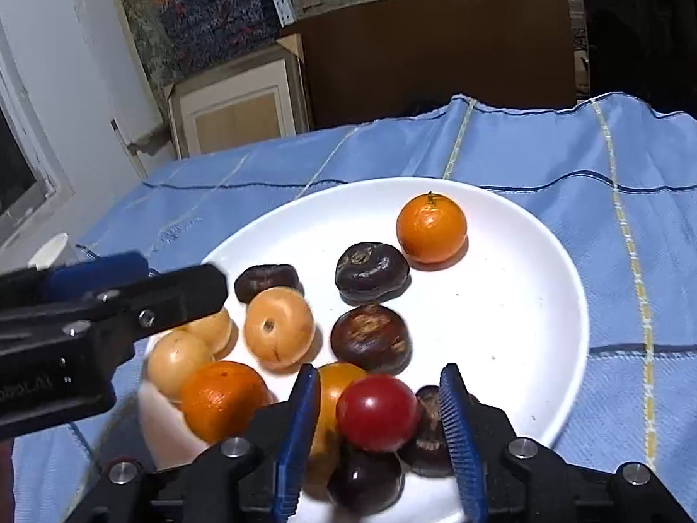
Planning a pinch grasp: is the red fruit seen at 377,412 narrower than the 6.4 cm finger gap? yes
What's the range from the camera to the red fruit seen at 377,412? I'd say 13.0 cm.
